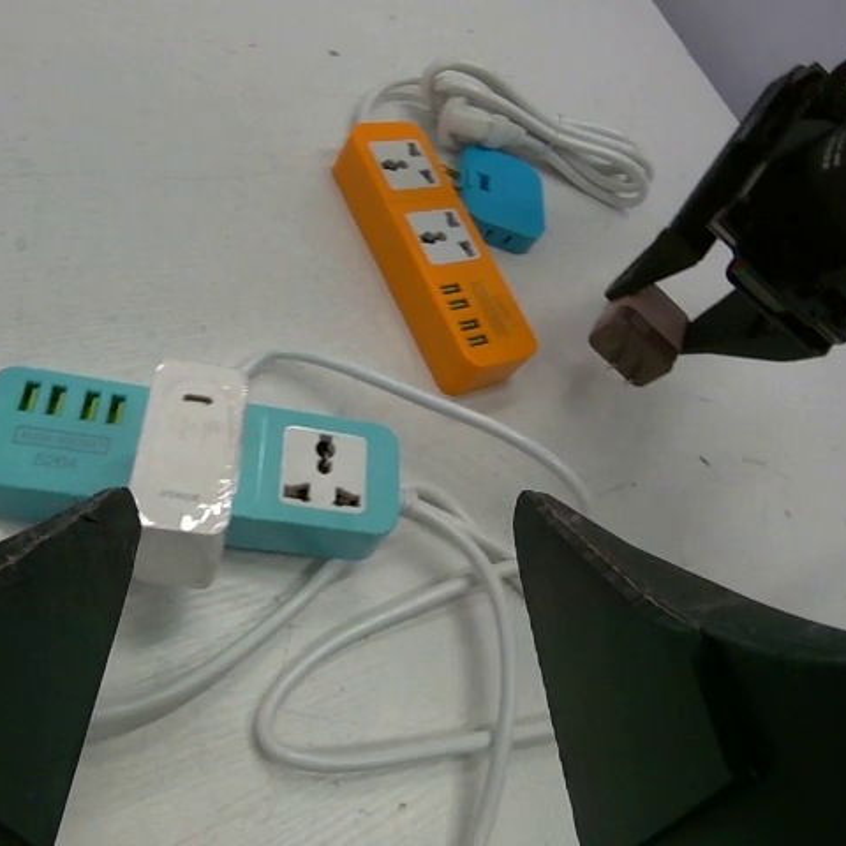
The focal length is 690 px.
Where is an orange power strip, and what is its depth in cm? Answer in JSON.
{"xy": [473, 333], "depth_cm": 34.8}
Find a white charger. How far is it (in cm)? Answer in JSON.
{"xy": [187, 462], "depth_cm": 19.8}
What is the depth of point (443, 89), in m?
0.42
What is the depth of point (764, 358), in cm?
32.9
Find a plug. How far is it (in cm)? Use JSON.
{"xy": [499, 185], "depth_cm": 42.8}
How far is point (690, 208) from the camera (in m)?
0.29
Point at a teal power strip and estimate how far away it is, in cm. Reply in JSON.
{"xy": [53, 439], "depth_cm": 24.8}
